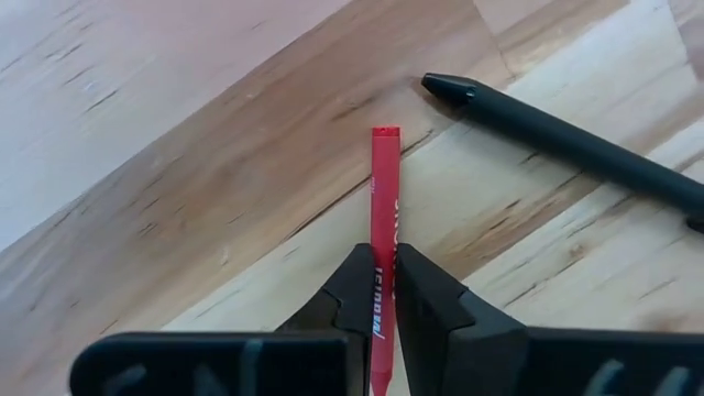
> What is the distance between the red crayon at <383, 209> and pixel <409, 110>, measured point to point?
2.5 centimeters.
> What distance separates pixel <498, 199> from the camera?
9.5 centimeters.
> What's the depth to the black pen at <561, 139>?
9.0 centimeters.
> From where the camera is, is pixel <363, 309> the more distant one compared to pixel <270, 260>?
No.
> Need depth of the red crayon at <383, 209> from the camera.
9.0 centimeters.
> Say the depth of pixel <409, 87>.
8.7 centimeters.
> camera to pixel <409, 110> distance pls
8.8 centimeters.
